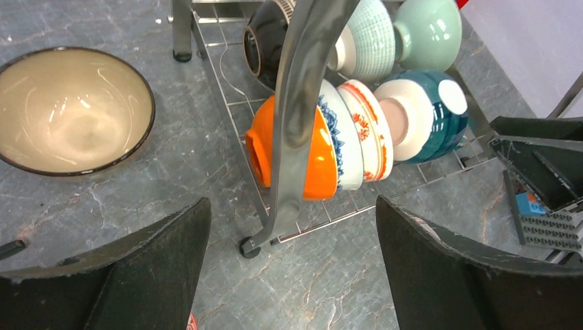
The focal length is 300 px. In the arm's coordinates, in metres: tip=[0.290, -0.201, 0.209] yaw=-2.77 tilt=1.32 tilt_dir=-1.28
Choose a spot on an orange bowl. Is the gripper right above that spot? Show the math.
Orange bowl: pixel (320, 158)
Going straight down, the gripper lands at: (262, 232)
Error right in the image ≈ 0.044 m
Error up in the image ≈ 0.060 m
Image right, in the arm's axes = (cos(yaw), sin(yaw)) = (cos(-2.77), sin(-2.77)) = (-0.932, -0.363)
Image up, in the arm's axes = (-sin(yaw), cos(yaw)) = (0.363, -0.932)
Move = error right * image right + error up * image up = 0.044 * (-0.932, -0.363) + 0.060 * (0.363, -0.932) = (-0.019, -0.072) m
Target = tip + move = (0.290, -0.201) + (-0.019, -0.072) = (0.271, -0.273) m
Length of the move = sqrt((-0.019)^2 + (-0.072)^2) = 0.074 m
Lined up (within 0.02 m)? 0.074 >= 0.02, so no
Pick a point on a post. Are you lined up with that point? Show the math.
Post: pixel (295, 103)
Going straight down, the gripper lands at: (262, 232)
Error right in the image ≈ -0.008 m (as if seen from straight overhead; perspective puts the point's pixel right of the landing spot)
Error up in the image ≈ 0.038 m
Image right, in the arm's axes = (cos(yaw), sin(yaw)) = (cos(-2.77), sin(-2.77)) = (-0.932, -0.363)
Image up, in the arm's axes = (-sin(yaw), cos(yaw)) = (0.363, -0.932)
Move = error right * image right + error up * image up = -0.008 * (-0.932, -0.363) + 0.038 * (0.363, -0.932) = (0.021, -0.033) m
Target = tip + move = (0.290, -0.201) + (0.021, -0.033) = (0.311, -0.234) m
Length of the move = sqrt(0.021^2 + (-0.033)^2) = 0.039 m
Lined up (within 0.02 m)? 0.039 >= 0.02, so no
